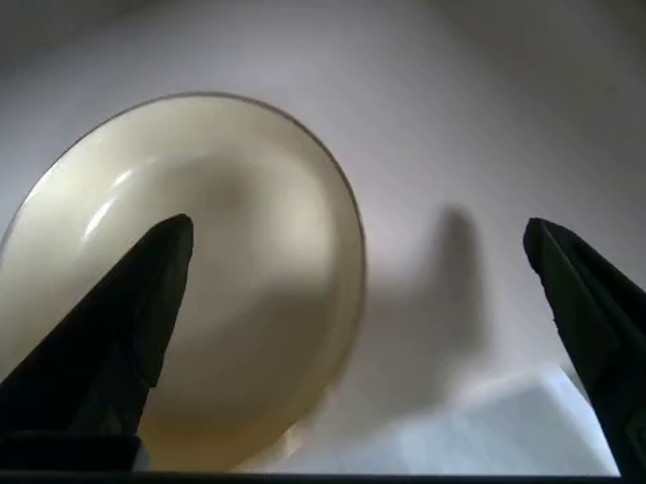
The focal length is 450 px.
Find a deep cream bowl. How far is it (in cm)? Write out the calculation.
Location: (206, 156)
Opposite edges: (35, 186), (344, 362)
Apparent size = √((344 − 35)² + (362 − 186)²) = 356 px
True size ≈ 14.5 cm
Depth = focal length × true size / apparent size = 450 × 14.5 / 356 = 18.3 cm
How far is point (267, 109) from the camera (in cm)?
18.5
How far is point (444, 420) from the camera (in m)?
0.148
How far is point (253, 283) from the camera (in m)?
0.176
